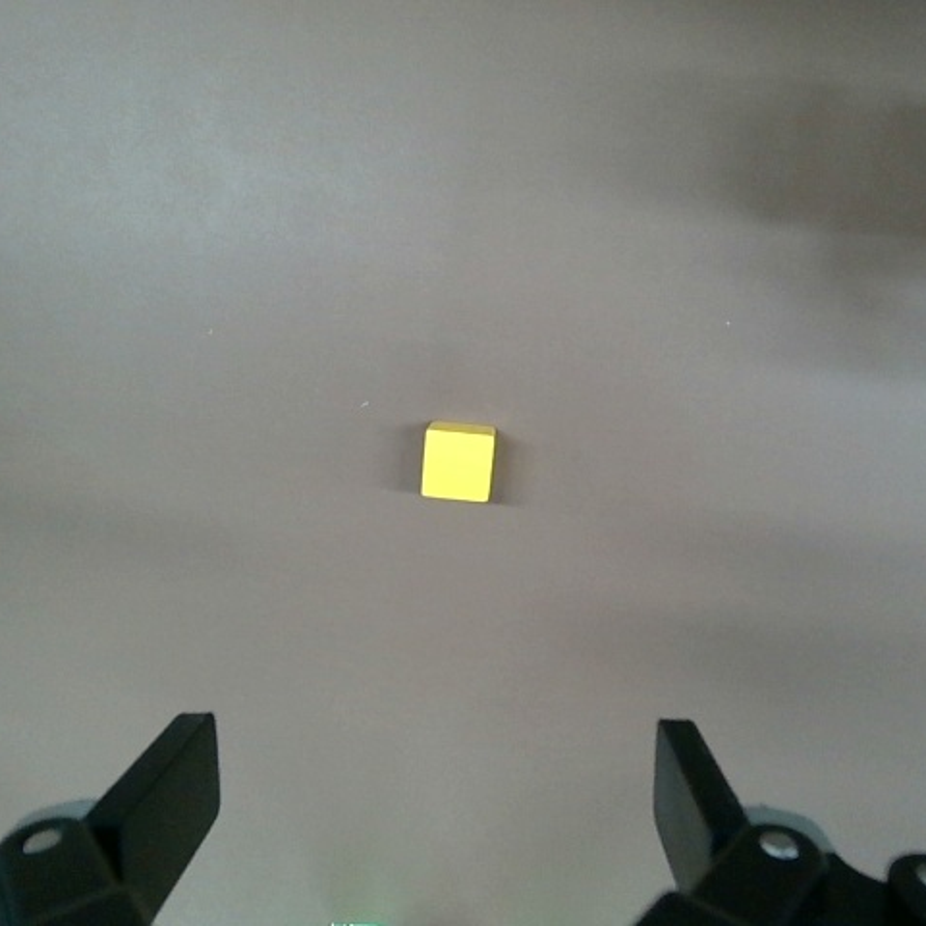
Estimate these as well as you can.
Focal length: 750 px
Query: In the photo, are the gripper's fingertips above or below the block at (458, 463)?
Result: below
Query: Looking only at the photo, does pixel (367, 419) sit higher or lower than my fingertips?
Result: higher
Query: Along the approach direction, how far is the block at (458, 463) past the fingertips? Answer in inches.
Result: 15.1
